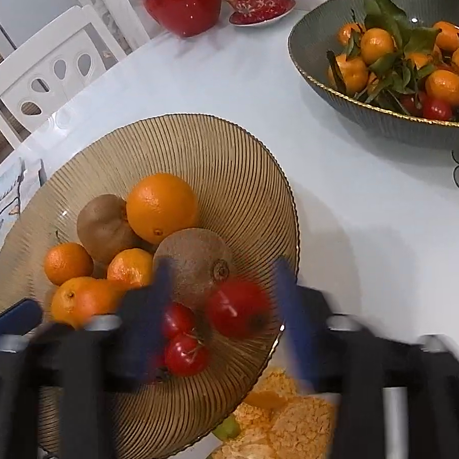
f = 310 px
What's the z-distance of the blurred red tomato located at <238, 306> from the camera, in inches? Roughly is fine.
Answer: Depth: 7in.
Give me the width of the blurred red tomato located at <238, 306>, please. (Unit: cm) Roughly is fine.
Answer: Around 4cm, I'd say.
